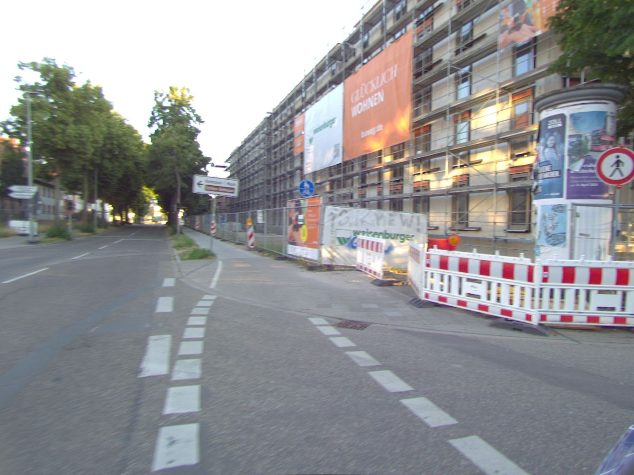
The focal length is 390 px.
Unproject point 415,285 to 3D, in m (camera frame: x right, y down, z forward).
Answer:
(2.19, 1.03, 8.63)

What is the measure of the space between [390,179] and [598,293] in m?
19.2

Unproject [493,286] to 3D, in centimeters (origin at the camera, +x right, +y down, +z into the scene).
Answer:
(379, 100, 836)

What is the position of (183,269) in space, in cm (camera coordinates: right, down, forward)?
(-417, 95, 1241)

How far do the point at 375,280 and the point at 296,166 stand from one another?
3277cm

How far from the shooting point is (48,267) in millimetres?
12169

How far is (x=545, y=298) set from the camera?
8.04 metres

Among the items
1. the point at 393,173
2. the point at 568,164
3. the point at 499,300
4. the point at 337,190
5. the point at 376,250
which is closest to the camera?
the point at 499,300

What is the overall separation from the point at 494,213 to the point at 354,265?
9.44 m

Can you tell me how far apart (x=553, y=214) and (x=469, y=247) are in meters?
11.6

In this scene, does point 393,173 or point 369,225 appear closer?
point 369,225

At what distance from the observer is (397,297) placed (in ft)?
26.9

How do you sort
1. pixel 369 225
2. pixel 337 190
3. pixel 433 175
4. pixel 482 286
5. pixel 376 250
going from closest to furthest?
1. pixel 482 286
2. pixel 376 250
3. pixel 369 225
4. pixel 433 175
5. pixel 337 190

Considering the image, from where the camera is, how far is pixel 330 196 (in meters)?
35.5

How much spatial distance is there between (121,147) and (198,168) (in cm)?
834

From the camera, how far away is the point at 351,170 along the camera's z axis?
95.2ft

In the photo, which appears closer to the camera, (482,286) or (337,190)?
(482,286)

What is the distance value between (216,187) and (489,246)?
12405 millimetres

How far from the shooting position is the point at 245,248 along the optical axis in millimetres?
20489

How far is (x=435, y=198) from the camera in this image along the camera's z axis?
21.7m

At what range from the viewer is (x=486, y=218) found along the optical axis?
18.2 m

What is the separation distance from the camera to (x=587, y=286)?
6.06 metres

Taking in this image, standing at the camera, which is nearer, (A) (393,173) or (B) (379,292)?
(B) (379,292)
